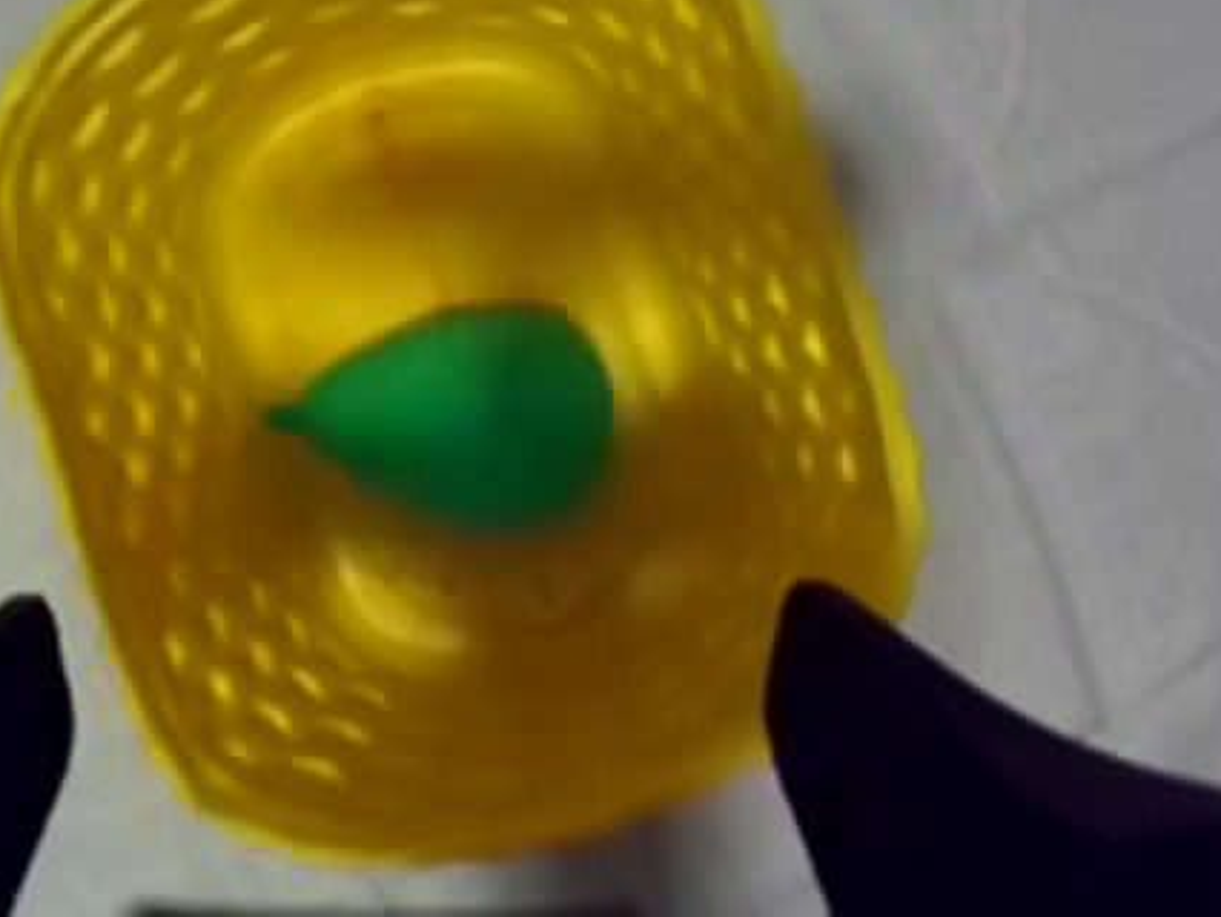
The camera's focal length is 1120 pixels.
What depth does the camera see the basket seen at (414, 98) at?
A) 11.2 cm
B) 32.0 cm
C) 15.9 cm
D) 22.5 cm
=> B)
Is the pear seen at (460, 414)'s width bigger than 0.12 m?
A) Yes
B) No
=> B)
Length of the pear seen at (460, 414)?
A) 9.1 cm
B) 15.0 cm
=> A)
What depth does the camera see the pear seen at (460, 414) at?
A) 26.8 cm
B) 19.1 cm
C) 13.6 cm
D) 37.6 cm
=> A)
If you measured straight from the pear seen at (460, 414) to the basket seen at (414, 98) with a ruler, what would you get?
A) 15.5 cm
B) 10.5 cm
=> B)
